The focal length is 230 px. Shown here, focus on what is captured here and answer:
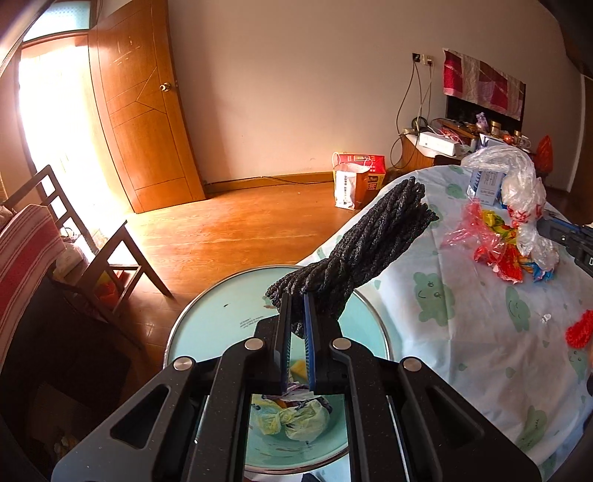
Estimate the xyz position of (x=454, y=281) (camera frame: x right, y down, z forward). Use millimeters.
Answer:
(174, 41, 207)

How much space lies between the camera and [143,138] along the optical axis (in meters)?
1.328

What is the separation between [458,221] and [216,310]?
36.9 cm

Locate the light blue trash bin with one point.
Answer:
[207,315]

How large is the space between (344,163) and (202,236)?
1024mm

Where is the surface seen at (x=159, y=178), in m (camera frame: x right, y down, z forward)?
(-1.119, -0.536, 1.566)

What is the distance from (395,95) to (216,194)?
1603 mm

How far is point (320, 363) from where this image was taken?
69 millimetres

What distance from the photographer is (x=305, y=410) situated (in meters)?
0.274

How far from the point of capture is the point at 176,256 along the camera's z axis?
1.251 meters

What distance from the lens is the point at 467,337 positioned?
0.503ft

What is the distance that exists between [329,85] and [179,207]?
4.879ft

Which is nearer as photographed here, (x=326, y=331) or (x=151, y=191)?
(x=326, y=331)

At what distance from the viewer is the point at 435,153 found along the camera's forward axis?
1110 mm

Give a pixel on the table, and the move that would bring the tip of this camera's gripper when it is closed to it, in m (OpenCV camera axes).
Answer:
[481,333], offset (0.177, 0.051, 0.022)

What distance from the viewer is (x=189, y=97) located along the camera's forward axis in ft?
4.198

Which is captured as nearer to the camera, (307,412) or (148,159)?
(307,412)

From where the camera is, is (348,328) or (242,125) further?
(242,125)

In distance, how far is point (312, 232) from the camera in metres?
1.299
